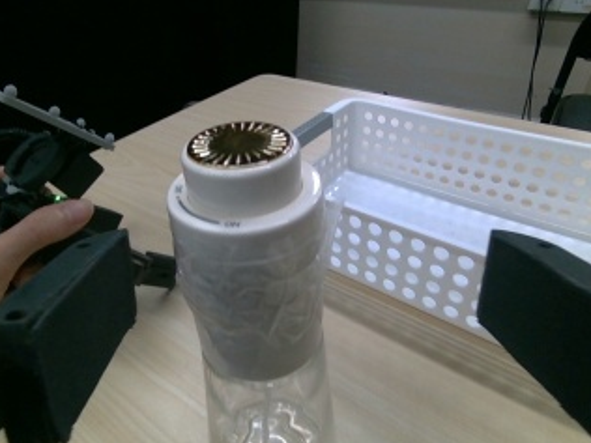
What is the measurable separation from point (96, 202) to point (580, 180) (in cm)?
43.4

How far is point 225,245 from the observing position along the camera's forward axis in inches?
3.94

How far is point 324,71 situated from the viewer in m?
1.896

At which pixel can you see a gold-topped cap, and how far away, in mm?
(240, 144), 106 mm

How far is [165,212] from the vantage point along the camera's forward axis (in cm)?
39.3

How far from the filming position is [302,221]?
0.344ft

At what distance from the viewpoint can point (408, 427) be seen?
0.737 feet

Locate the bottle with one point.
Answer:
(249,270)

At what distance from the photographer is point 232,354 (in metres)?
0.125

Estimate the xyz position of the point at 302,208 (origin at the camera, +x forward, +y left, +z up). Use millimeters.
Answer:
(105, -1, 3)

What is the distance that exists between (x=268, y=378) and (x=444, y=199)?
12.07 inches

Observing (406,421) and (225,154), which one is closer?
(225,154)

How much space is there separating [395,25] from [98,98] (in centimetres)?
115.0

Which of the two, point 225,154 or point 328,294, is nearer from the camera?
point 225,154

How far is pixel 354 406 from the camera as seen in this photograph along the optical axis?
23.4 cm

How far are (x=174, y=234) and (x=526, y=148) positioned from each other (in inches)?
12.71

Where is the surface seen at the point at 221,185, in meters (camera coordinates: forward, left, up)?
(0.097, 0.018, 0.009)

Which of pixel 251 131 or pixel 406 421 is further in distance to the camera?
pixel 406 421

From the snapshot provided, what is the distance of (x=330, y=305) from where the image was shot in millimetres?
296
